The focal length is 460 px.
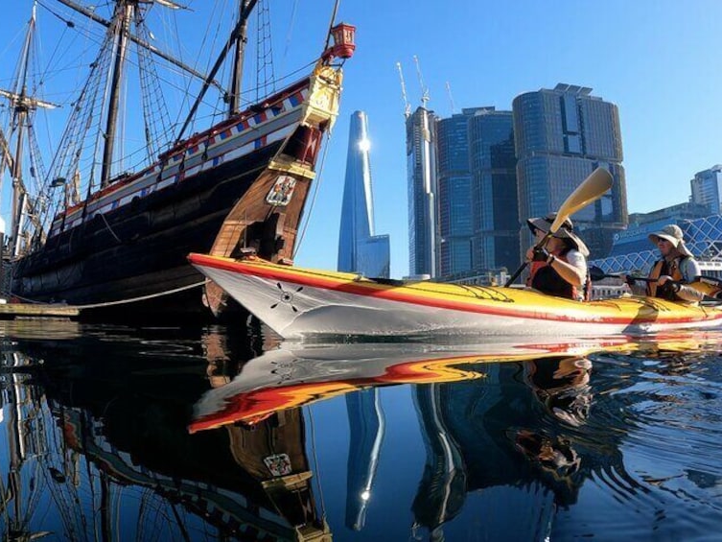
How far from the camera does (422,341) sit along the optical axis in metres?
6.77

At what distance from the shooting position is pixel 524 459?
186 centimetres

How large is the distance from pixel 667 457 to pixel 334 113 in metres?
12.5

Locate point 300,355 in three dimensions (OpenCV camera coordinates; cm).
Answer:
(-68, 95, 520)

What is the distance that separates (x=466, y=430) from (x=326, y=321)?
4608 mm

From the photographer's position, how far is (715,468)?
72.5 inches

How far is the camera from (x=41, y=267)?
1924 cm

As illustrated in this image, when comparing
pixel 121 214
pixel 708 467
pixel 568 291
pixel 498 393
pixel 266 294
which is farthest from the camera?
pixel 121 214

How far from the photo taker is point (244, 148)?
42.2 ft

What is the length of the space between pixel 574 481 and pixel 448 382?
6.04ft

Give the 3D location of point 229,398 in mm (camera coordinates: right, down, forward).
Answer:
(-824, 799, 2874)

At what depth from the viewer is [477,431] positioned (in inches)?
88.9

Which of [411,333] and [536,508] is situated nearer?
[536,508]

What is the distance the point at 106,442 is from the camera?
78.7 inches

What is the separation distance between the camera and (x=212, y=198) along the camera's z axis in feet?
42.4

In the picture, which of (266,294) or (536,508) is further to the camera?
(266,294)

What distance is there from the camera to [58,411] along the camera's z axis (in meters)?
2.53

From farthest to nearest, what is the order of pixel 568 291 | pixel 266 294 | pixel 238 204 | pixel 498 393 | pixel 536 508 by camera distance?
pixel 238 204 → pixel 568 291 → pixel 266 294 → pixel 498 393 → pixel 536 508

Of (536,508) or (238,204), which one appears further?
(238,204)

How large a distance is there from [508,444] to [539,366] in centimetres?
254

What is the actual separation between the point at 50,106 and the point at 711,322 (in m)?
42.2

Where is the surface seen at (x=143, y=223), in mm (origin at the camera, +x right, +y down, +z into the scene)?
(-6727, -1448, 14129)

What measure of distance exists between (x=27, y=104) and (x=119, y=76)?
56.3 ft
